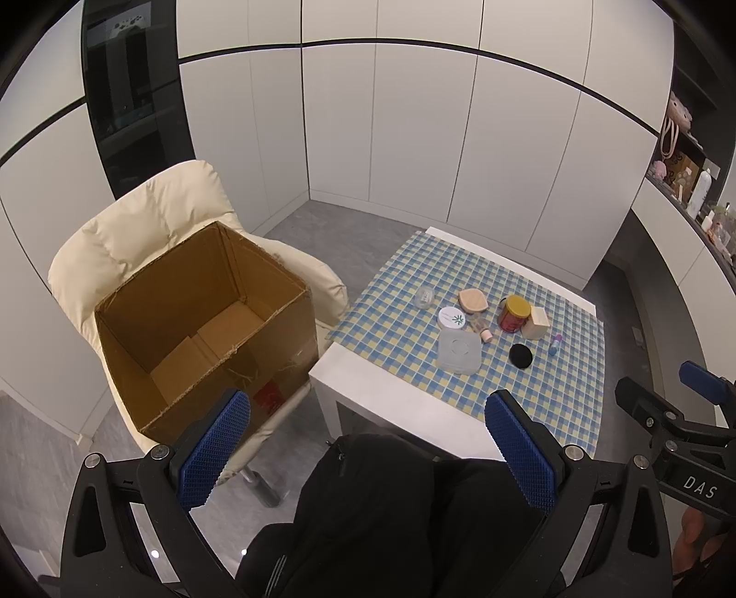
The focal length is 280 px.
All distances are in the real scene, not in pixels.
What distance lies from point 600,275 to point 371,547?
202.6 centimetres

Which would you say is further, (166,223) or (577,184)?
(577,184)

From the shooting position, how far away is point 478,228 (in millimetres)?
1384

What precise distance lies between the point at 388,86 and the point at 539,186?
852 mm

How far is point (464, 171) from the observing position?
3.926 feet

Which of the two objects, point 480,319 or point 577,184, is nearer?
point 480,319

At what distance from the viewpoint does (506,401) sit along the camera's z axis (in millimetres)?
94

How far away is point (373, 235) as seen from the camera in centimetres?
148.8

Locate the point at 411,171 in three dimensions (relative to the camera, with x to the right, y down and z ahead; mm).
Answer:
(236, -721, 1320)

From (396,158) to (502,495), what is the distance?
1450mm

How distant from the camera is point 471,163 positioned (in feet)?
3.766

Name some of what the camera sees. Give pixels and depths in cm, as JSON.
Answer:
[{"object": "cream padded chair", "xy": [152, 215], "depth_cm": 49.9}, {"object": "open cardboard box", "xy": [202, 322], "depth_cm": 54.7}]

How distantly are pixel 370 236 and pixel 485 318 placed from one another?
103.5cm

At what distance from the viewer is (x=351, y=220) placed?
5.182 ft

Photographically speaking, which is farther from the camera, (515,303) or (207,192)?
(207,192)

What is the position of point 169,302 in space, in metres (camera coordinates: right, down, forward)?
(-0.379, -0.016, 0.449)

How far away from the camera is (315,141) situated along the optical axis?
140.5 centimetres

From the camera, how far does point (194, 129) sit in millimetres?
765
